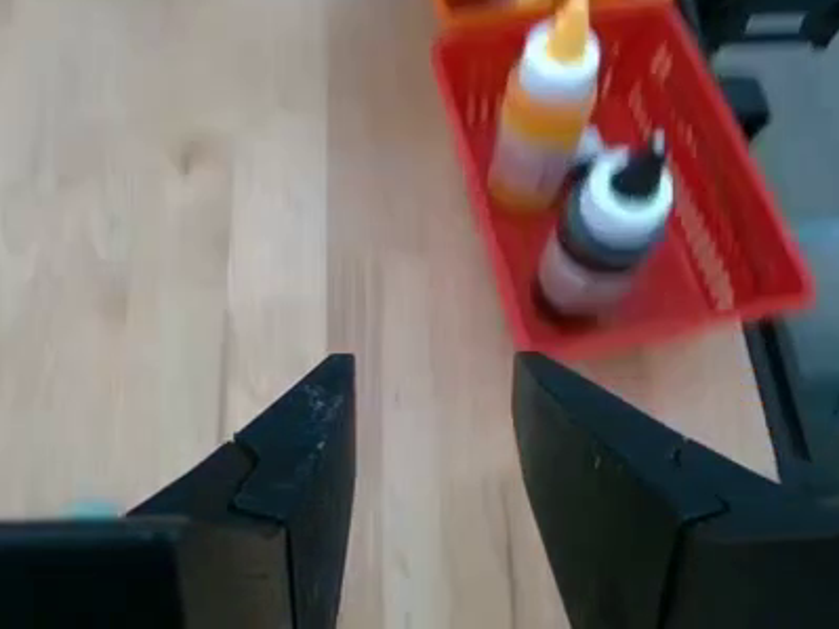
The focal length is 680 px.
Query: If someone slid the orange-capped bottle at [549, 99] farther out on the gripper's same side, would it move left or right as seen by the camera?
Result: right
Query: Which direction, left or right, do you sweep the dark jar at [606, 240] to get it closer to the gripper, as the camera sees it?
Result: left
